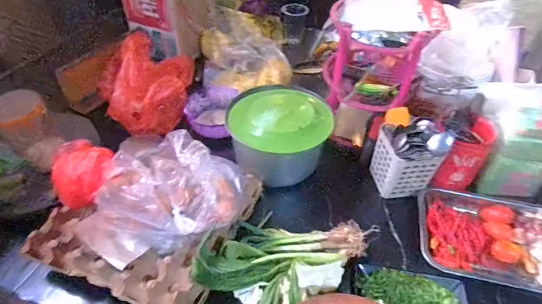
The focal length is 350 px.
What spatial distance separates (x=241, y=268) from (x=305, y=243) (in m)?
0.132

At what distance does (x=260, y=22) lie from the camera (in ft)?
3.796

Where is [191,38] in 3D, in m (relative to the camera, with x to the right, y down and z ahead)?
(-0.239, -0.342, 1.047)

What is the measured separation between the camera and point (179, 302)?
0.575 metres

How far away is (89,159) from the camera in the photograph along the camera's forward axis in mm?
642

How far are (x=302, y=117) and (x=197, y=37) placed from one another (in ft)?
1.675

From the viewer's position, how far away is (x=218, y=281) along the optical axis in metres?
0.603

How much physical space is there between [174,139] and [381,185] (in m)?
0.459

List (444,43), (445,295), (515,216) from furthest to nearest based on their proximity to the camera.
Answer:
(444,43) > (515,216) > (445,295)

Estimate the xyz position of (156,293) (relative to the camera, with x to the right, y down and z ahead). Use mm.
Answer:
(-189, 234, 574)

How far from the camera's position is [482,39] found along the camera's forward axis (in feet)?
2.561

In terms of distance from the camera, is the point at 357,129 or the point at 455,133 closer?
the point at 455,133

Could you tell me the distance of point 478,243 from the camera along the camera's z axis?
682 mm

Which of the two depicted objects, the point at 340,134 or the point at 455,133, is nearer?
the point at 455,133

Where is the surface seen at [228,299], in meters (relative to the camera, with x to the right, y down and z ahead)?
(-0.074, 0.256, 0.600)

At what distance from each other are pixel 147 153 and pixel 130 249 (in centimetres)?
18.7

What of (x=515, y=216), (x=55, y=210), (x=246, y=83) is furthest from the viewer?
(x=246, y=83)

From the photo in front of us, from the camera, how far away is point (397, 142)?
2.273ft

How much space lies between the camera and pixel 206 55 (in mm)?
1046

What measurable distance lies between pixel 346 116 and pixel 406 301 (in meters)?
0.417

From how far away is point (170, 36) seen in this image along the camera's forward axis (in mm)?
1053

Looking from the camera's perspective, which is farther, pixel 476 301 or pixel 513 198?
pixel 513 198

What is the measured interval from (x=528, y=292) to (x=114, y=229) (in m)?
0.734
